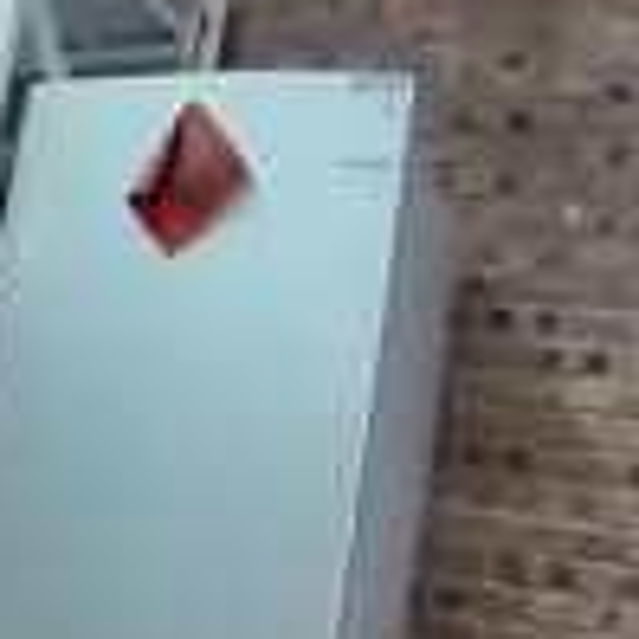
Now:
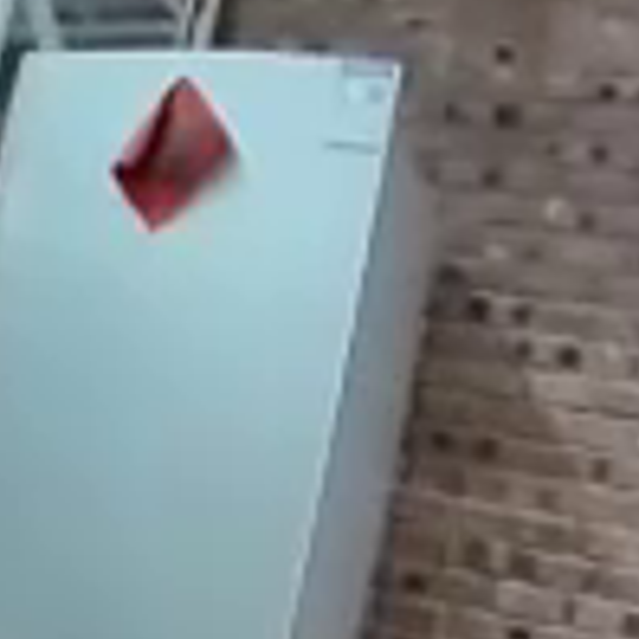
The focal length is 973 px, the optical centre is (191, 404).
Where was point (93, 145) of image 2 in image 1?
[106, 173]
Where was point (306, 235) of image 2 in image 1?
[325, 253]
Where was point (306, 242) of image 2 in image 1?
[326, 260]
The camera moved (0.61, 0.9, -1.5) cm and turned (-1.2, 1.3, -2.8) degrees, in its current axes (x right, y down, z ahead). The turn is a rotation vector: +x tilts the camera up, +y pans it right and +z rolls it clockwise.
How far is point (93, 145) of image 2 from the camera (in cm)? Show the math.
Same point in image 1: (106, 173)
Lens distortion: small
With the camera's turn undone = (106, 173) rotated by (1.2, -1.3, 2.8) degrees = (95, 146)
Parallax in x = 95 − 93 = 2 px, too small to triangulate
Estimated depth ≈ 122.2 cm
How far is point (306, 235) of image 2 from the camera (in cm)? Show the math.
Same point in image 1: (325, 253)
Lens distortion: small
With the camera's turn undone = (325, 253) rotated by (1.2, -1.3, 2.8) degrees = (311, 239)
Parallax in x = 311 − 306 = 5 px, too small to triangulate
Estimated depth ≈ 110.7 cm
